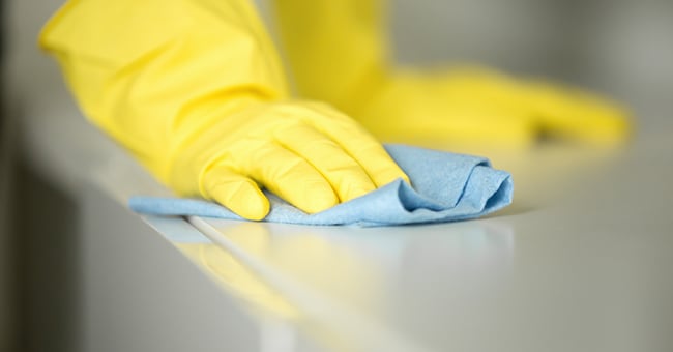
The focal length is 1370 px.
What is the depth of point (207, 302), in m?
0.843
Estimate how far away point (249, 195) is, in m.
0.966
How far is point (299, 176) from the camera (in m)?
0.974
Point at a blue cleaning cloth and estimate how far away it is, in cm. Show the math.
Location: (389, 201)
Endpoints: (135, 210), (510, 182)
Size in the image = sqrt((510 - 135)^2 + (210 - 182)^2) = 376 px
True size: about 27.0 cm
Distance = focal length * true size / size in the image = 1370 * 27.0 / 376 = 98.4 cm
